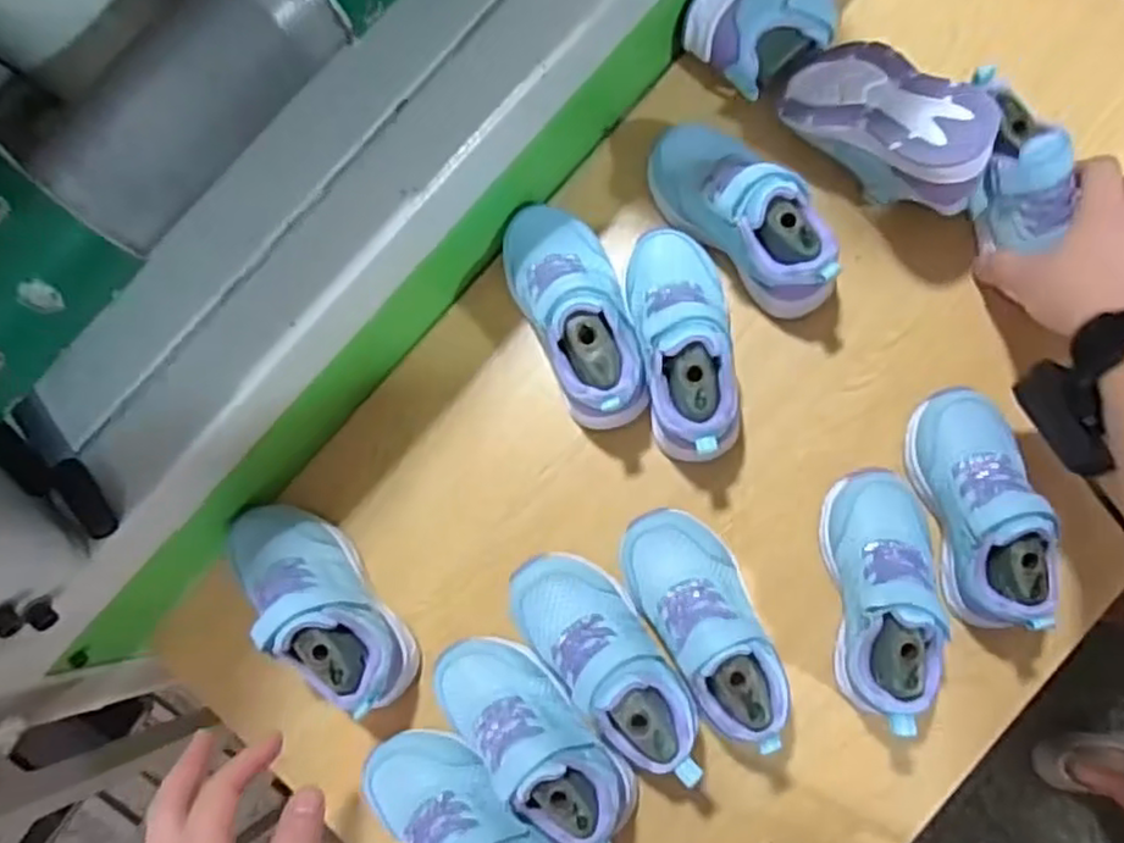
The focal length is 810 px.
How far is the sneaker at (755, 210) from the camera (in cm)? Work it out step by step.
Edges: (660, 135), (832, 295)
Actual size across the view ~ 15.4 cm
Size in the image = sqrt((832 - 660)**2 + (295 - 135)**2) = 235 px
Depth = focal length * actual size / size in the image = 810 * 15.4 / 235 = 53.1 cm
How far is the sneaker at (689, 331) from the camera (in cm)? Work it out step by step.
Edges: (659, 227), (707, 463)
Actual size across the view ~ 15.6 cm
Size in the image = sqrt((707 - 659)**2 + (463 - 227)**2) = 241 px
Depth = focal length * actual size / size in the image = 810 * 15.6 / 241 = 52.4 cm
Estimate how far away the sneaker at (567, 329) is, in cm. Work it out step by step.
Edges: (524, 207), (633, 422)
Actual size across the view ~ 15.9 cm
Size in the image = sqrt((633 - 524)**2 + (422 - 207)**2) = 241 px
Depth = focal length * actual size / size in the image = 810 * 15.9 / 241 = 53.4 cm
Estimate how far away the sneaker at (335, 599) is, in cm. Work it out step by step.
Edges: (249, 510), (381, 709)
Actual size across the view ~ 15.2 cm
Size in the image = sqrt((381 - 249)**2 + (709 - 510)**2) = 239 px
Depth = focal length * actual size / size in the image = 810 * 15.2 / 239 = 51.5 cm
